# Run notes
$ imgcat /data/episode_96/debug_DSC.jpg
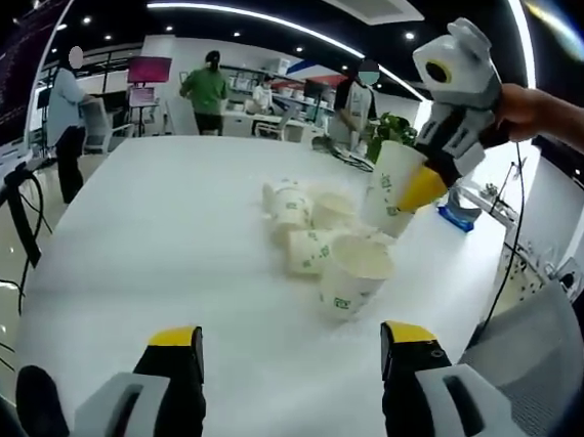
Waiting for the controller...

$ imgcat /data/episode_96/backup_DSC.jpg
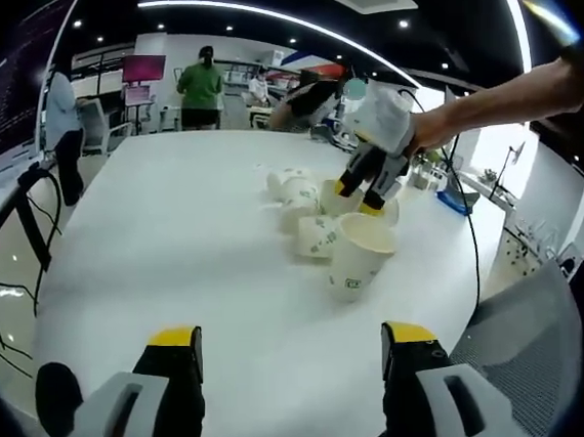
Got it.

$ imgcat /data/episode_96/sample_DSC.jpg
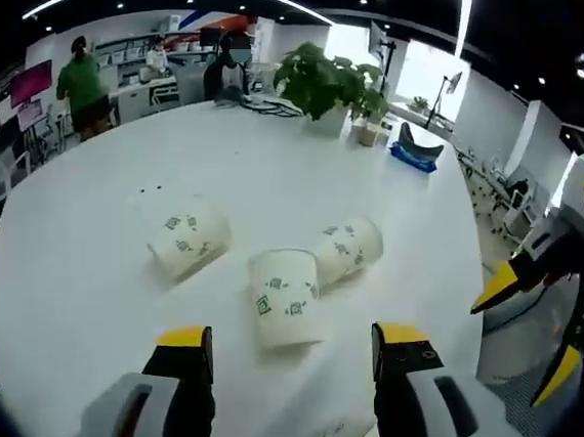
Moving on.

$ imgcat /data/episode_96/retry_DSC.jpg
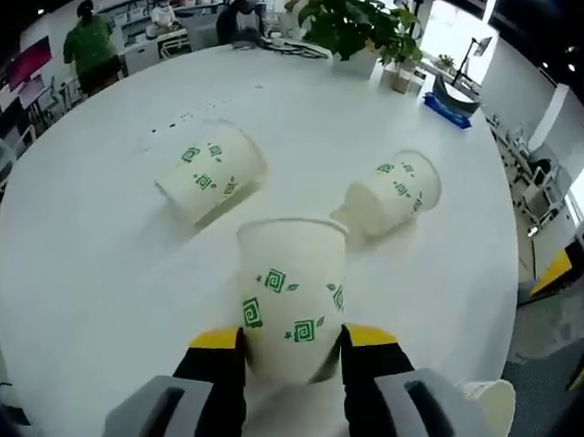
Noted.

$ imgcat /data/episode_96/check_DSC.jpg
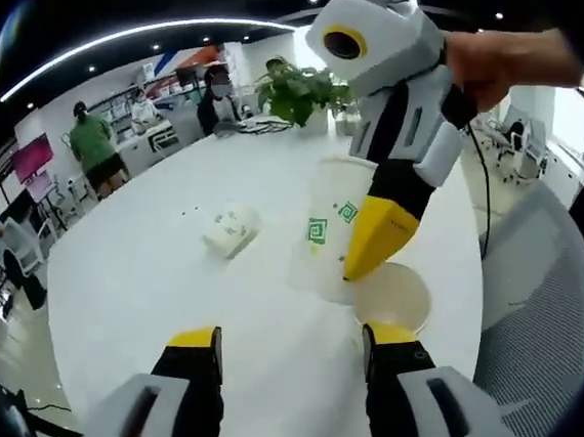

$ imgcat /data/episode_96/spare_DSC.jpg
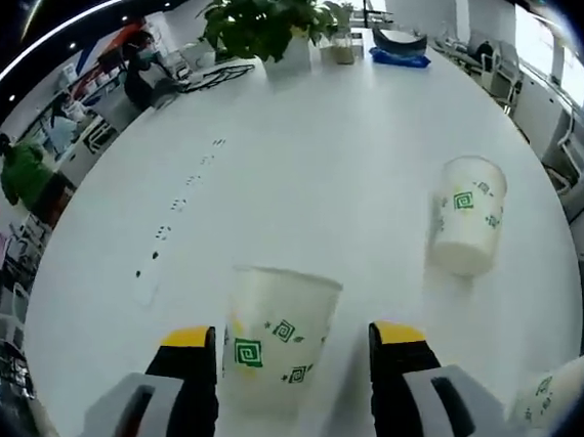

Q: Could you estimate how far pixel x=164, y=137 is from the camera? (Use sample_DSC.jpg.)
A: roughly 52.0 centimetres
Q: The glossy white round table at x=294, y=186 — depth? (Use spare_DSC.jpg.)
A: roughly 23.8 centimetres
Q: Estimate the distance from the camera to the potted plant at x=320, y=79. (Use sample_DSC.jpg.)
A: roughly 52.8 centimetres
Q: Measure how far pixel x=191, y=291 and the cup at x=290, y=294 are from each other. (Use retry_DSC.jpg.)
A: roughly 10.7 centimetres
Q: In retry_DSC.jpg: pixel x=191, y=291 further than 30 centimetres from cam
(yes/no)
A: no
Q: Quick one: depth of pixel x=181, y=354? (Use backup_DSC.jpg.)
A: roughly 7.2 centimetres
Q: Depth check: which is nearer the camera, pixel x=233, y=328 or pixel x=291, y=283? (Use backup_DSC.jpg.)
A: pixel x=233, y=328
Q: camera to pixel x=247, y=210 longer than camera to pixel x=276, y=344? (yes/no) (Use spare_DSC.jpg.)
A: yes
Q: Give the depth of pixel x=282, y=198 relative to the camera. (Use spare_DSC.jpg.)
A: roughly 23.3 centimetres
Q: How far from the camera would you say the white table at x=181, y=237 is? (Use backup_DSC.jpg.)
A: roughly 29.5 centimetres
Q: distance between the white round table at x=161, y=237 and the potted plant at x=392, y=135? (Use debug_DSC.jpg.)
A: roughly 82.4 centimetres
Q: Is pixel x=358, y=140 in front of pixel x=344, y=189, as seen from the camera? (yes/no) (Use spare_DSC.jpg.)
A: no
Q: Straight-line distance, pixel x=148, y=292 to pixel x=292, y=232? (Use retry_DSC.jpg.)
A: roughly 14.4 centimetres
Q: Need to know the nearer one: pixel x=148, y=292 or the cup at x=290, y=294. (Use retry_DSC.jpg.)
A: the cup at x=290, y=294
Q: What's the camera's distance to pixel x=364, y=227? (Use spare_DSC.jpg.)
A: roughly 19.4 centimetres
